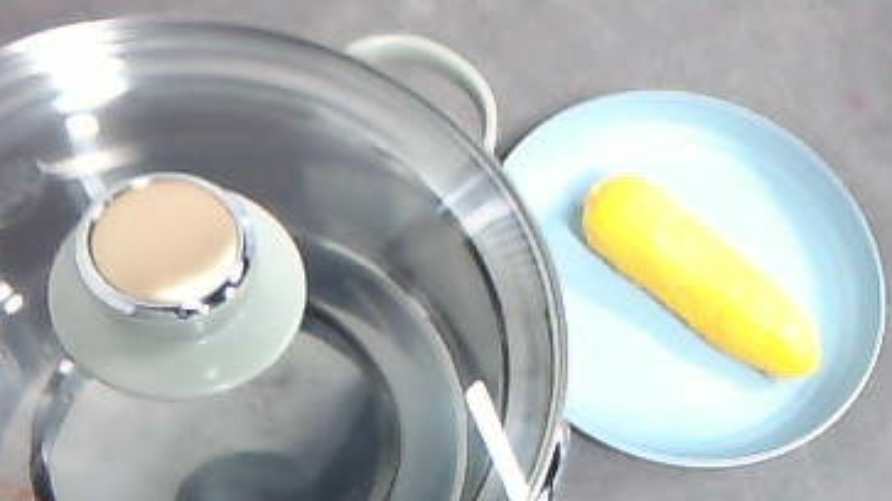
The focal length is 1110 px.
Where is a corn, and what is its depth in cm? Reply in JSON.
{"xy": [704, 276], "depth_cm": 51.4}
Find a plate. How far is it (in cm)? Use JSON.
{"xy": [630, 394], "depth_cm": 51.8}
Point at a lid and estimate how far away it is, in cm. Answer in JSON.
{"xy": [163, 345], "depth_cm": 31.6}
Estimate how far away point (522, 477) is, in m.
0.366
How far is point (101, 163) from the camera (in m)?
0.390
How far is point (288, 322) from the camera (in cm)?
33.0
